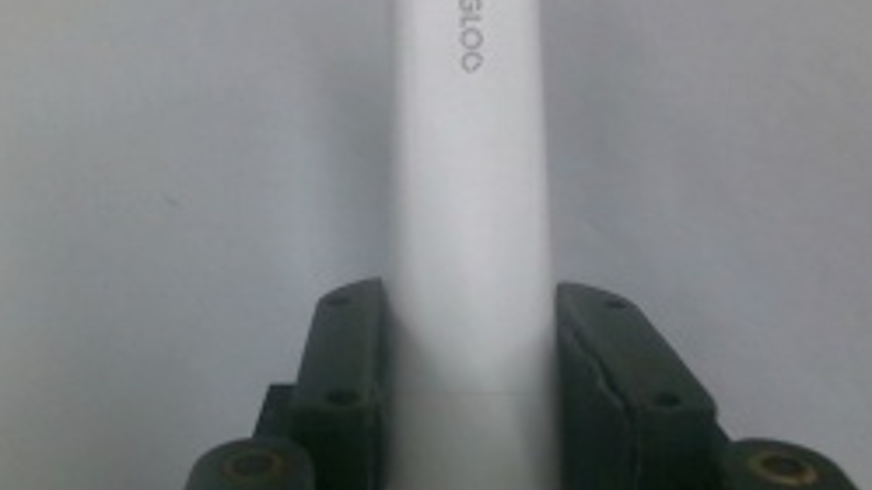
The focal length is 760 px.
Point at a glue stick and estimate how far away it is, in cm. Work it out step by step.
Pixel: (467, 194)
Endpoints: (393, 230), (547, 227)
Size in the image = √((547 − 393)² + (230 − 227)²) = 154 px
Actual size ≈ 1.9 cm
Distance = focal length × actual size ÷ size in the image = 760 × 1.9 ÷ 154 = 9.4 cm
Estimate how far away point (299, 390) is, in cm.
7.6
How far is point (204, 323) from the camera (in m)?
0.14
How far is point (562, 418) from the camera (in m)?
0.09
